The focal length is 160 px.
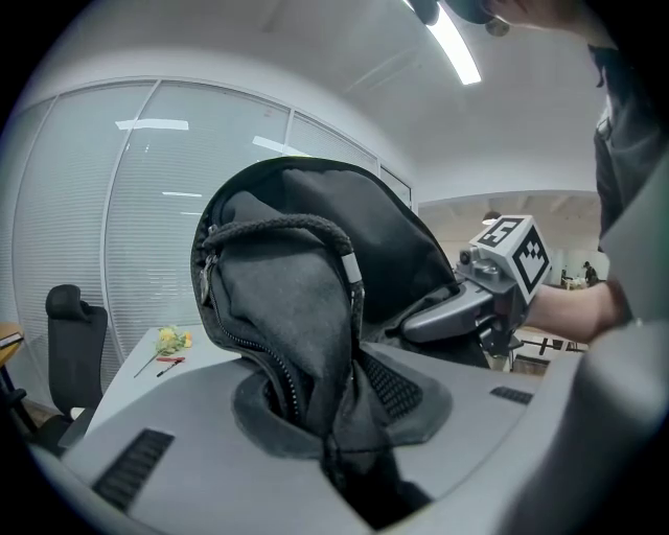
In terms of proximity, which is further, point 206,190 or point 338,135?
point 338,135

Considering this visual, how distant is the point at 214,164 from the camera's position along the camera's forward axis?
0.74 meters

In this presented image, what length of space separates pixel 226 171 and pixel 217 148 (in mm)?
178

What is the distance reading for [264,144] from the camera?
914mm

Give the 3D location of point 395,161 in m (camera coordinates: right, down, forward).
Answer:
(0.842, -1.496, 1.920)

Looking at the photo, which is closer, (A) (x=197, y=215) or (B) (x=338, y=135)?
(A) (x=197, y=215)

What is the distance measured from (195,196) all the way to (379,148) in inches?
79.42

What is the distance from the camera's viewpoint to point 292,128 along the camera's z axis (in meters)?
1.02

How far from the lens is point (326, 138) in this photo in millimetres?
1241

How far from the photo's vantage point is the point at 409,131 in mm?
2213

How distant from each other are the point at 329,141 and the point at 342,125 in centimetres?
31.1

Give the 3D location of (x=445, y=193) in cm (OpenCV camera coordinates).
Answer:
(168.5, -112.3, 201.7)

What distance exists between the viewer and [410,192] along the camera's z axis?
90.25 inches

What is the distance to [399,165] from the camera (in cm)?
198.1

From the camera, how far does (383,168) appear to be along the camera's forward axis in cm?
180.7

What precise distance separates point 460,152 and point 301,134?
2.52 meters
